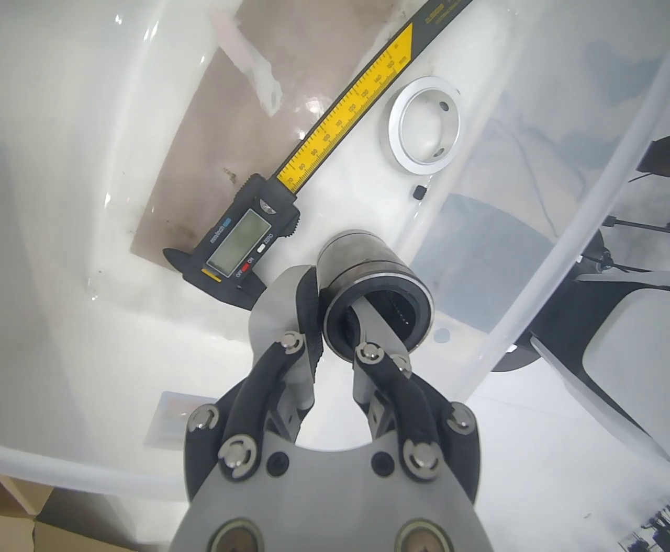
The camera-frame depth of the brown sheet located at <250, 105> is 128 millimetres.
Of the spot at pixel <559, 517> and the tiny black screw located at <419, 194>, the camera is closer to the tiny black screw located at <419, 194>.
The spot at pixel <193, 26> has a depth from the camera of 110 millimetres.
